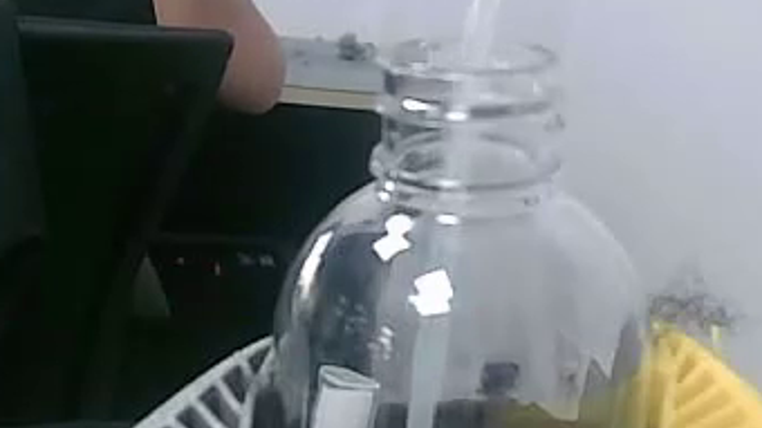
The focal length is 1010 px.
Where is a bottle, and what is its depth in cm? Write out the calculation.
Location: (462, 285)
Endpoints: (271, 385), (641, 380)
Span in pixels = √((641 - 271)² + (385 - 380)²) = 370 px
Actual span ≈ 4.1 cm
Distance from the camera = focal length × actual span / span in pixels = 1010 × 4.1 / 370 = 11.2 cm
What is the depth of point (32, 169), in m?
0.56
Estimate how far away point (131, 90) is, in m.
0.64
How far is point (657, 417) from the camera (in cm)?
11.2
